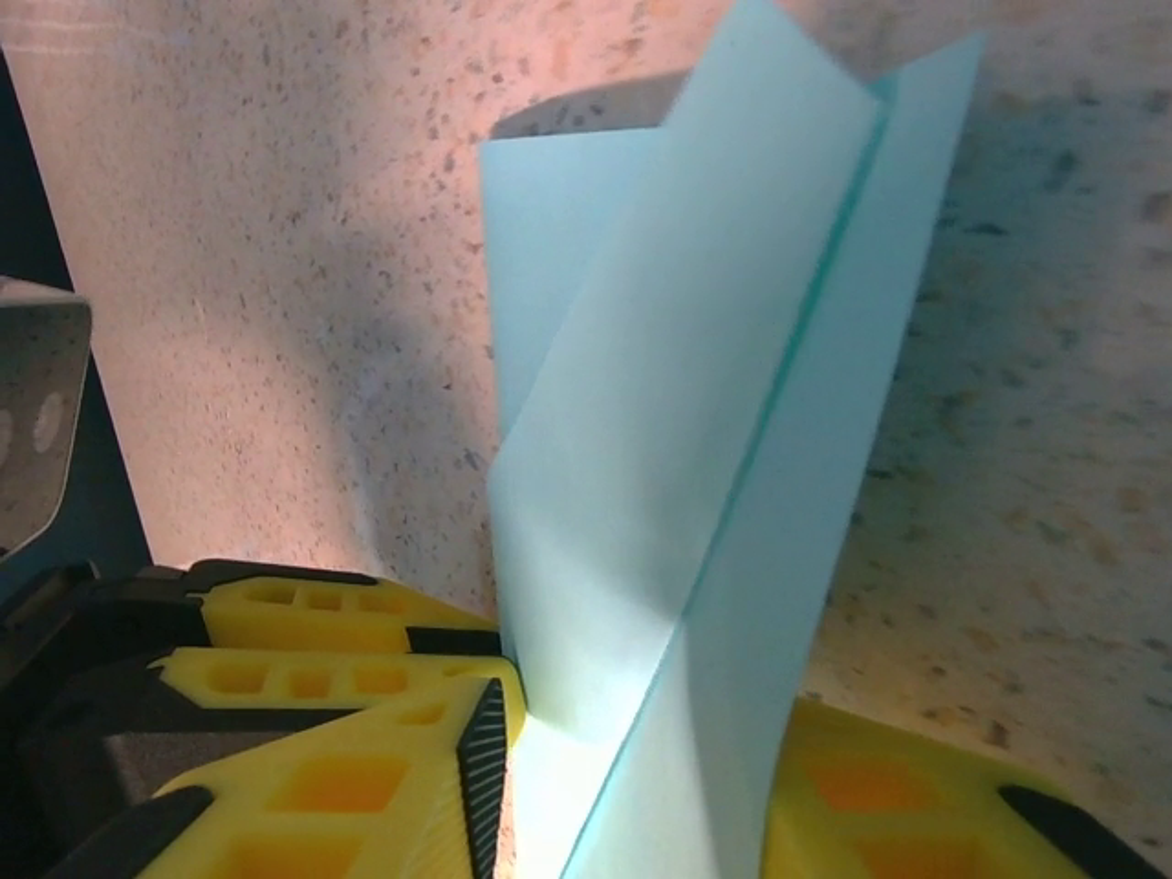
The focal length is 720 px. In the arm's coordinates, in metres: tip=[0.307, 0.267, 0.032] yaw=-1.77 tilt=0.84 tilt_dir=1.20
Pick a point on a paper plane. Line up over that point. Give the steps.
Paper plane: at (696, 405)
Spot straight below the gripper: (666, 671)
Gap right in the image ≈ 0.001 m
Gap up in the image ≈ 0.039 m
Image right, in the arm's axes = (cos(yaw), sin(yaw)) = (cos(-1.77), sin(-1.77)) = (-0.198, -0.980)
Image up, in the arm's axes = (-sin(yaw), cos(yaw)) = (0.980, -0.198)
Move = gap right × image right + gap up × image up = 0.001 × (-0.198, -0.980) + 0.039 × (0.980, -0.198) = (0.038, -0.009) m
Target = tip + move = (0.307, 0.267) + (0.038, -0.009) = (0.345, 0.258) m
Distance to move = √(0.038² + (-0.009)²) = 0.039 m
Lined up before moving (within 0.02 m)? 0.039 ≥ 0.02, so no
